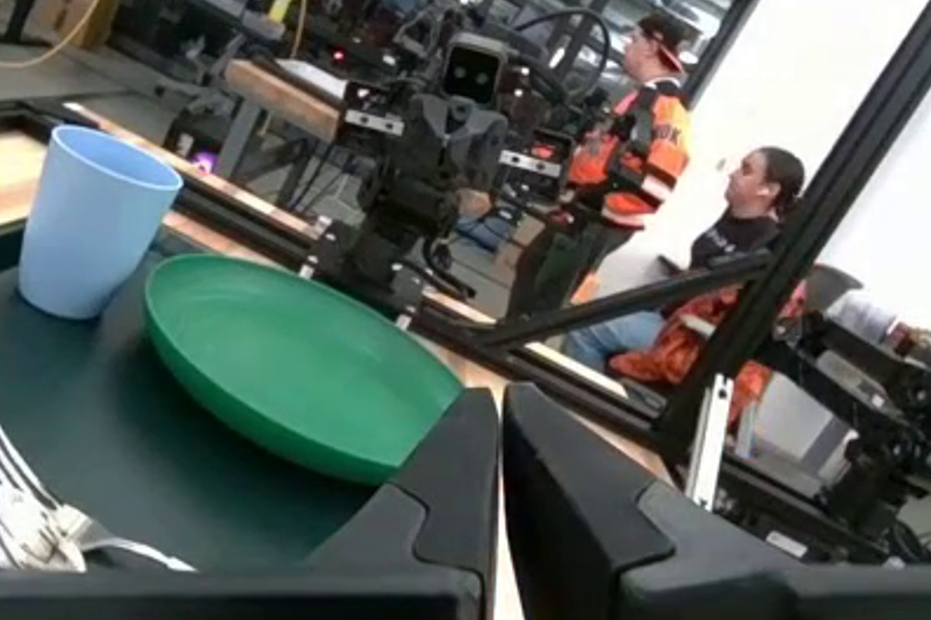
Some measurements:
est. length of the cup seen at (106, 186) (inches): 4
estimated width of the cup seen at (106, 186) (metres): 0.07
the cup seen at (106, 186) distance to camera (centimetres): 42
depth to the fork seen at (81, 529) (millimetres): 307
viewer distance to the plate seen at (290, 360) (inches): 21
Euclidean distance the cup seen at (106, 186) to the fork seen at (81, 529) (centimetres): 19
